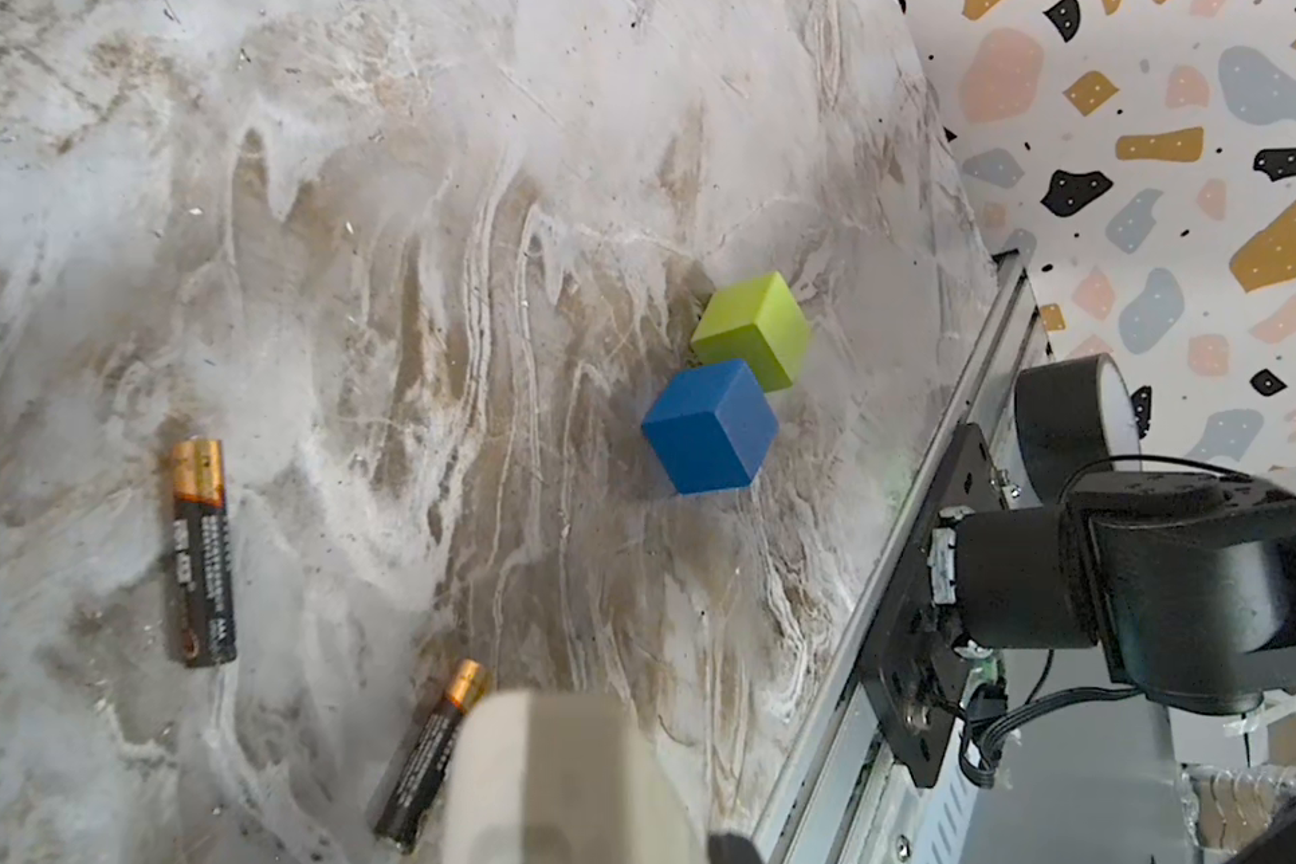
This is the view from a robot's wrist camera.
> how wide the blue cube near (x=714, y=423) is? A rough figure will do.
Width-wise, the blue cube near (x=714, y=423) comes in at 0.04m.
> what depth is the green cube near (x=750, y=322) at
A rough figure will do.
Measured from the camera, the green cube near (x=750, y=322) is 0.32m away.
